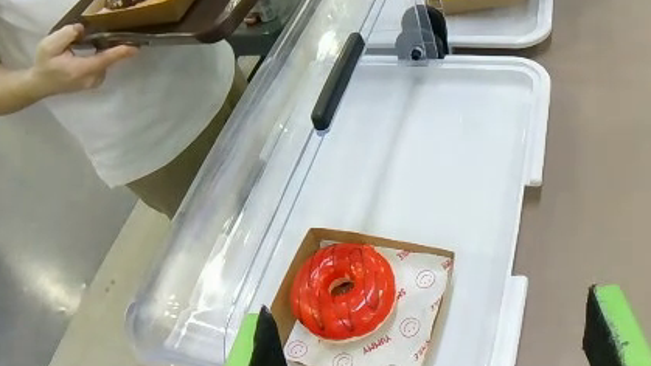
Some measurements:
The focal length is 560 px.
The red-glazed donut at [344, 295] measures 3.6 inches across.
Out of the red-glazed donut at [344, 295] and the black handle at [341, 75], closest to the camera is the black handle.
